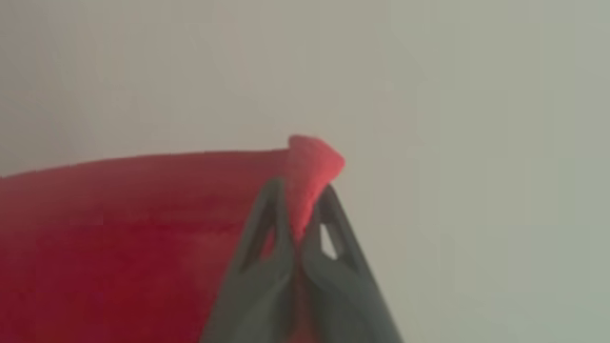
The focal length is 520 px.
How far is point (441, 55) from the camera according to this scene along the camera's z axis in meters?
0.264

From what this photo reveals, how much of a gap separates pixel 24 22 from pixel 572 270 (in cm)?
35.7

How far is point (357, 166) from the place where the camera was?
30.4 centimetres

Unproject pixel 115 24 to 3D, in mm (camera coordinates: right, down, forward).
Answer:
(-99, -77, 267)

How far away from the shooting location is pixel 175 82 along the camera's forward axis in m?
0.283

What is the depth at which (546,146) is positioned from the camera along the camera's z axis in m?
0.288

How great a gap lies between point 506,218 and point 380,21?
0.146 meters

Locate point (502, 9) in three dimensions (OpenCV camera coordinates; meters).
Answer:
(0.096, -0.079, 0.250)

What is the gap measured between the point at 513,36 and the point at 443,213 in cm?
11.3

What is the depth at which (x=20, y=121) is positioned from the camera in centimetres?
30.1

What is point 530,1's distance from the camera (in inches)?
9.71

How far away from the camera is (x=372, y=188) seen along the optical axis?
31.1 centimetres

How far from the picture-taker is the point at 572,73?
264 mm

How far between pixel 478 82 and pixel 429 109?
0.095 feet

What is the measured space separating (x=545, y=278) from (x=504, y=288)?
2.7 cm

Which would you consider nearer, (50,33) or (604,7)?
(604,7)

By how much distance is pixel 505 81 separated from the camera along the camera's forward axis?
0.269m

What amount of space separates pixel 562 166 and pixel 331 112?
0.136m

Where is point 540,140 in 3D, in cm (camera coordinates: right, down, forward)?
(13.1, -1.7, 28.6)
